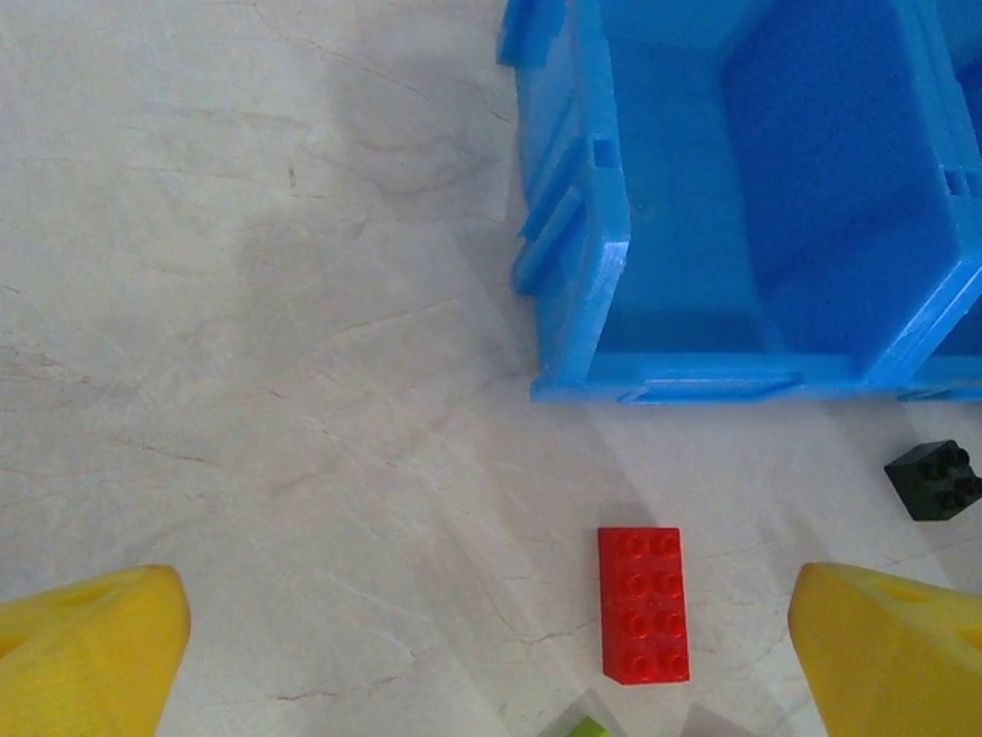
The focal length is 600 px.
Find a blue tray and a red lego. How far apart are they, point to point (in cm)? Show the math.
Blue tray: pixel (752, 175), depth ≈ 33.3 cm
Red lego: pixel (642, 594), depth ≈ 25.5 cm
Offset in the image plane ≈ 21.9 cm
Depth offset = 33.3 − 25.5 = 7.8 cm
Total distance = √(offset in the image plane² + depth offset²) = √(21.9² + 7.8²) = 23.2 cm
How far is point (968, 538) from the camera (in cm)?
31.9
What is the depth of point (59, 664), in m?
0.07
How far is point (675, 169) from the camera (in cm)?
33.9
